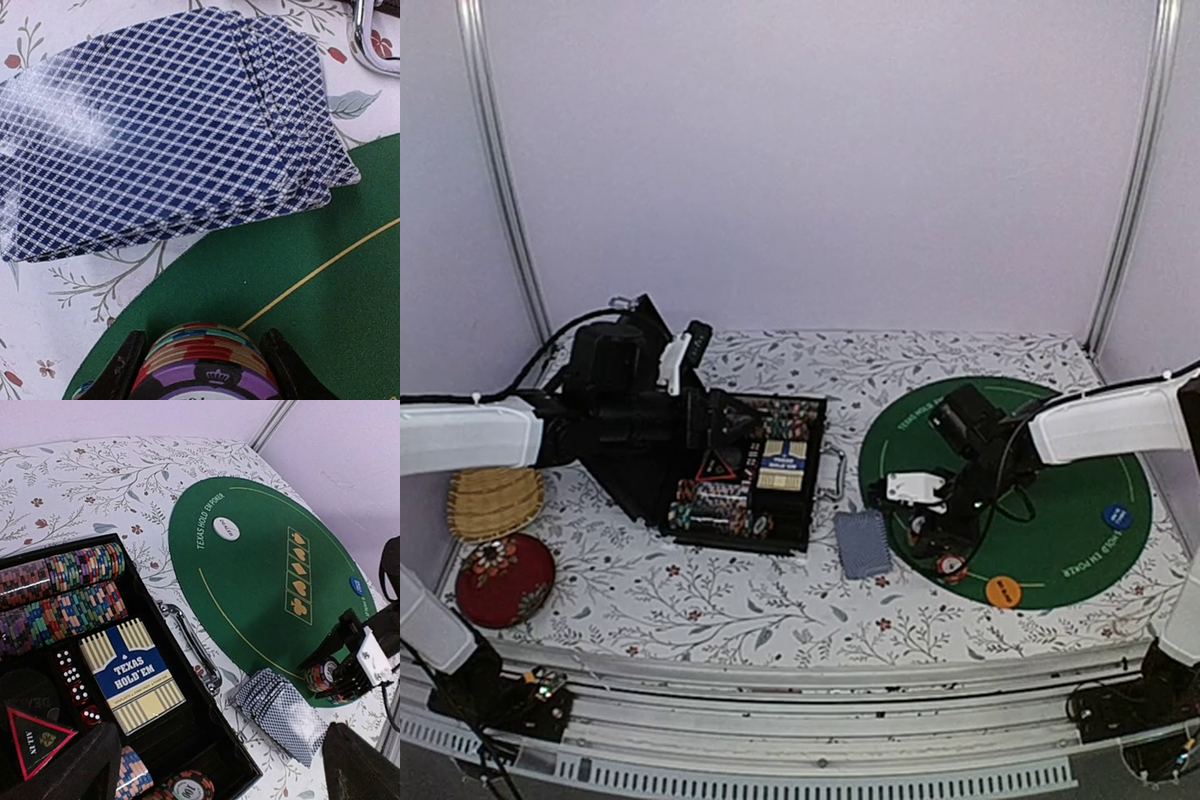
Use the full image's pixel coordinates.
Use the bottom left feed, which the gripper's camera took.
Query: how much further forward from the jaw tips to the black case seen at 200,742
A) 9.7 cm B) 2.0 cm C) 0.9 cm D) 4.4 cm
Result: A)
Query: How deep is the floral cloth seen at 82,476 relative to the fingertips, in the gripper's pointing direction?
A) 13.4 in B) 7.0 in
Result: A)
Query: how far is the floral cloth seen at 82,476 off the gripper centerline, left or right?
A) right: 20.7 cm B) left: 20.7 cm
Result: B)
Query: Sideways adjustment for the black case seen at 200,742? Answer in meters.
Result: Left: 0.020 m
